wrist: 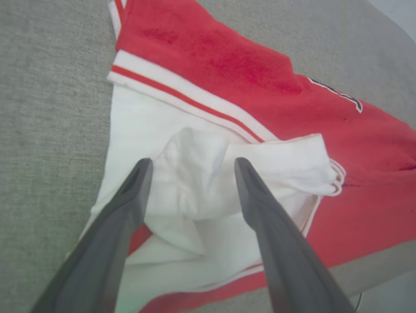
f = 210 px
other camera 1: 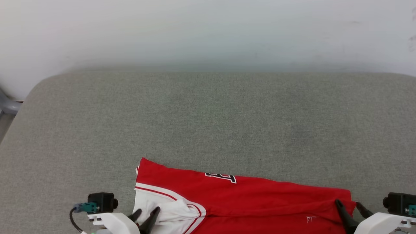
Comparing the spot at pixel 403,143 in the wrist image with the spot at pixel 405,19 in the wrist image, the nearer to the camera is the spot at pixel 403,143 in the wrist image.
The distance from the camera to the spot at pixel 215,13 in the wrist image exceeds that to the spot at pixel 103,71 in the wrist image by 5.1 centimetres.
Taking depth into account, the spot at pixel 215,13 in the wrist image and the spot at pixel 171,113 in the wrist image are 9.9 centimetres apart.
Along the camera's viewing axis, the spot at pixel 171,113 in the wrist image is 13.1 centimetres out.
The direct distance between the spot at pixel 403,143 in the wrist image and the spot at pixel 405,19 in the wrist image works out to 74.8 centimetres.
